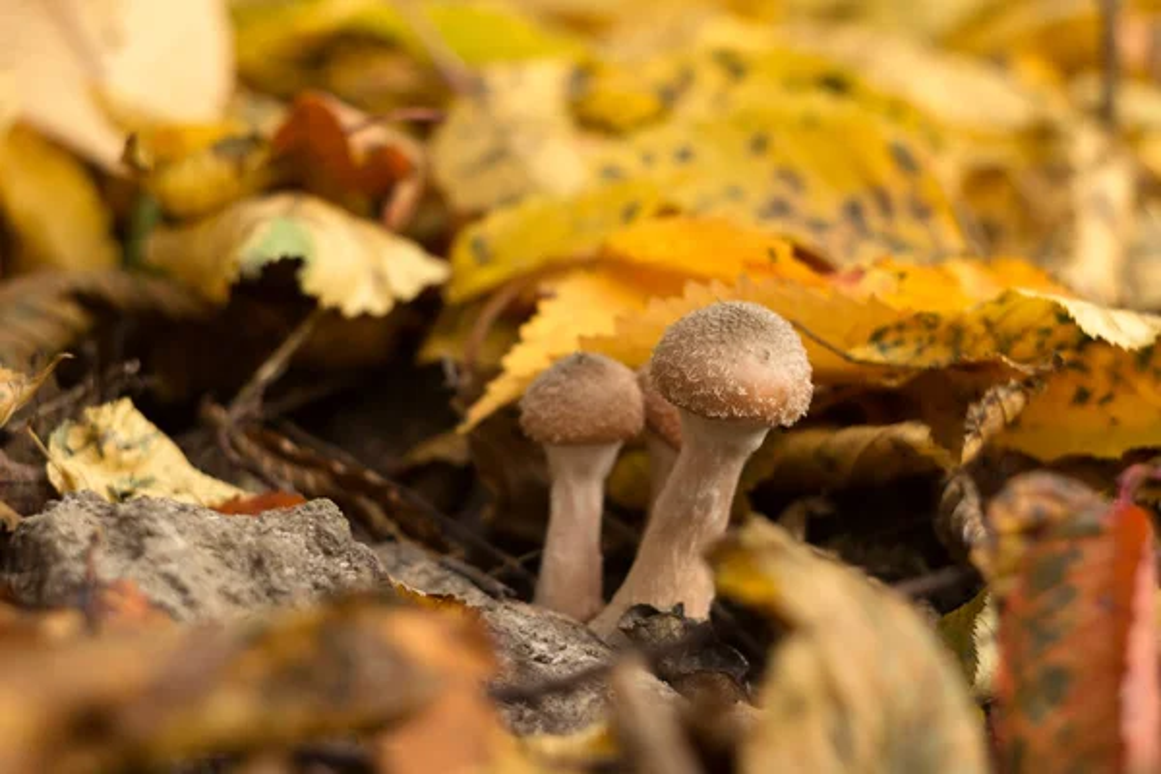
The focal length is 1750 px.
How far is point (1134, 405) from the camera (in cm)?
25.9
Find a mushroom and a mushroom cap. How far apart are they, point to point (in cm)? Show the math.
Mushroom: pixel (716, 438), depth: about 24.4 cm
Mushroom cap: pixel (734, 364), depth: about 22.9 cm
Difference across the image: about 1.0 cm
Depth difference = 24.4 - 22.9 = 1.5 cm
Distance = sqrt(difference across the image^2 + depth difference^2) = sqrt(1.0^2 + 1.5^2) = 1.8 cm
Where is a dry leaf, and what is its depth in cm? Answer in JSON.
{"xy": [304, 237], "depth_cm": 29.3}
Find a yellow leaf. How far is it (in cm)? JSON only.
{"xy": [736, 182], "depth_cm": 34.1}
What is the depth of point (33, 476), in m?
0.243
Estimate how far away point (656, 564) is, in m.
0.261
